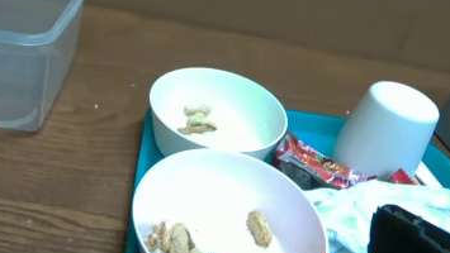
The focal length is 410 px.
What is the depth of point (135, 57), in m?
0.501
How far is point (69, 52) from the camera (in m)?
0.410
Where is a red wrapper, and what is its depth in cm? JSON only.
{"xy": [306, 165], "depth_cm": 34.0}
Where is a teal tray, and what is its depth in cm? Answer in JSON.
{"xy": [317, 127], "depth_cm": 42.6}
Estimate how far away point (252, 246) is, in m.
0.279
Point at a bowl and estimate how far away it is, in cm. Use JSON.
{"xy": [249, 117], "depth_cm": 39.4}
